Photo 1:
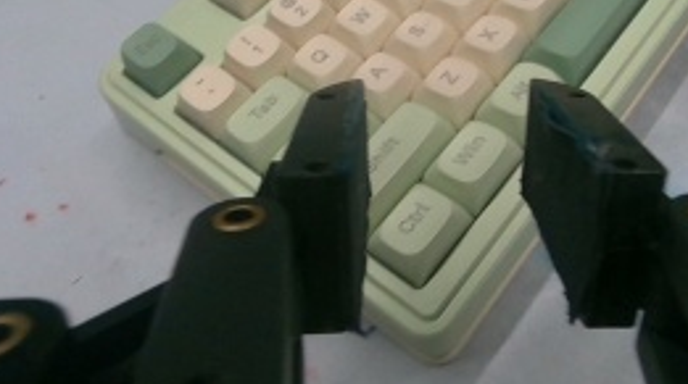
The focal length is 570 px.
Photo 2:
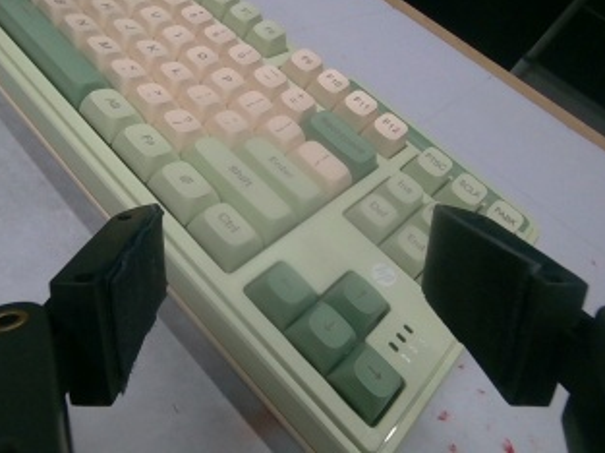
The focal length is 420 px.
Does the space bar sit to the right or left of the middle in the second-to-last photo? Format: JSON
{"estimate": "right"}

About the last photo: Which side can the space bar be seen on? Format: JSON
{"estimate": "left"}

